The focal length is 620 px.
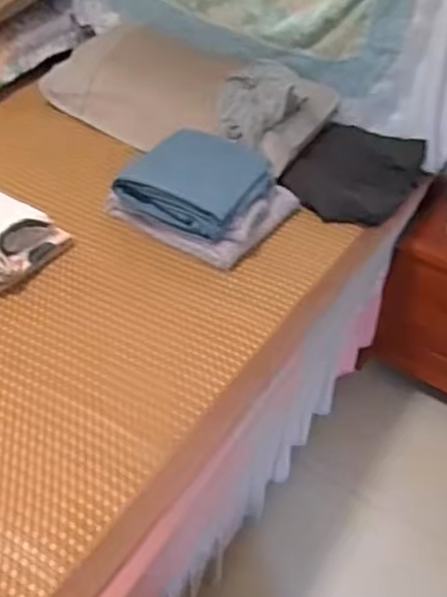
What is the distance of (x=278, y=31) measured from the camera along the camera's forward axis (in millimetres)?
1629

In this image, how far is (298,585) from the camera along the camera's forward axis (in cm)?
145.8

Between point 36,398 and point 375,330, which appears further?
point 375,330

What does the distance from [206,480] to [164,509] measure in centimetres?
9.0

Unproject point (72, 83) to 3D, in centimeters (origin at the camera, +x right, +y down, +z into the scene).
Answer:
(-41.4, -58.1, 176.4)

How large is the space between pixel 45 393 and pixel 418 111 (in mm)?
1128

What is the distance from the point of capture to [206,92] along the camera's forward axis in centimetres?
158.8

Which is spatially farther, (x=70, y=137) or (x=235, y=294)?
(x=70, y=137)

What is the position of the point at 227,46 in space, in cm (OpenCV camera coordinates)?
(0.7, -67.6, 179.6)

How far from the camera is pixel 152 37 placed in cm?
172.5

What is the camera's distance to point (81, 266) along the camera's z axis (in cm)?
124.8

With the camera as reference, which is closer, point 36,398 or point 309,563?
point 36,398

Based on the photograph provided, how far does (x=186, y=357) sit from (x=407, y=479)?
0.93m

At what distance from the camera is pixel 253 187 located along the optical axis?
131.9 cm

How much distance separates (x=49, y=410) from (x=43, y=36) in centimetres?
147.4

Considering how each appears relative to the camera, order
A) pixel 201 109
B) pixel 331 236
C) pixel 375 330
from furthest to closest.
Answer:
pixel 375 330 > pixel 201 109 > pixel 331 236

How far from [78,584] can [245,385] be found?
0.40 metres

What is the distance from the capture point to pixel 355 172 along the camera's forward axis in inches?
58.01

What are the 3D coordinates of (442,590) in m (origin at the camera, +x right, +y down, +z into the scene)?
(0.527, 0.701, 1.460)

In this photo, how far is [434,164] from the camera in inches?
64.05

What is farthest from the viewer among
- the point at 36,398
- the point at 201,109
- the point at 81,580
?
the point at 201,109

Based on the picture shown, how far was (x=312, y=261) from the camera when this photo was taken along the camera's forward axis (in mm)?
1346

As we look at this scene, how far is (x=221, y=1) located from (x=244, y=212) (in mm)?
763
